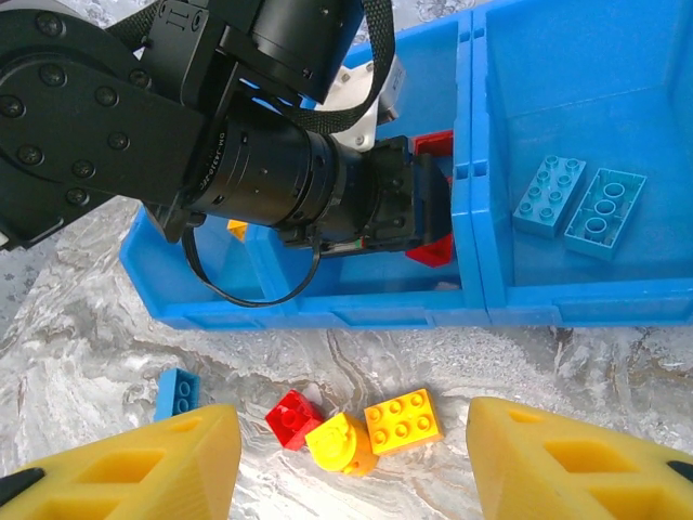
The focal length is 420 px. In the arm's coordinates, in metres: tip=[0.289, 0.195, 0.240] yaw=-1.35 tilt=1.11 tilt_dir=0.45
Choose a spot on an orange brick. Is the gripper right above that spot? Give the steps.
Orange brick: at (403, 420)
Spot straight below the gripper: (507, 507)
Offset right in the image ~ -0.054 m
Offset up in the image ~ 0.054 m
Image right, in the arm's axes = (cos(yaw), sin(yaw)) = (cos(-1.35), sin(-1.35)) = (0.219, -0.976)
Image up, in the arm's axes = (-sin(yaw), cos(yaw)) = (0.976, 0.219)
Move = offset right * image right + offset up * image up = -0.054 * (0.219, -0.976) + 0.054 * (0.976, 0.219) = (0.041, 0.065) m
Goal = tip + move = (0.289, 0.195) + (0.041, 0.065) = (0.330, 0.260) m
Distance to move = sqrt(0.041**2 + 0.065**2) = 0.077 m
Lined up (within 0.02 m)? 0.077 >= 0.02, so no
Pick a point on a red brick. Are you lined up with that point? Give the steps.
Red brick: at (290, 417)
Spot straight below the gripper: (507, 507)
Offset right in the image ~ -0.145 m
Offset up in the image ~ 0.067 m
Image right, in the arm's axes = (cos(yaw), sin(yaw)) = (cos(-1.35), sin(-1.35)) = (0.219, -0.976)
Image up, in the arm's axes = (-sin(yaw), cos(yaw)) = (0.976, 0.219)
Move = offset right * image right + offset up * image up = -0.145 * (0.219, -0.976) + 0.067 * (0.976, 0.219) = (0.034, 0.156) m
Goal = tip + move = (0.289, 0.195) + (0.034, 0.156) = (0.323, 0.351) m
Distance to move = sqrt(0.034**2 + 0.156**2) = 0.160 m
Lined up (within 0.02 m)? 0.160 >= 0.02, so no
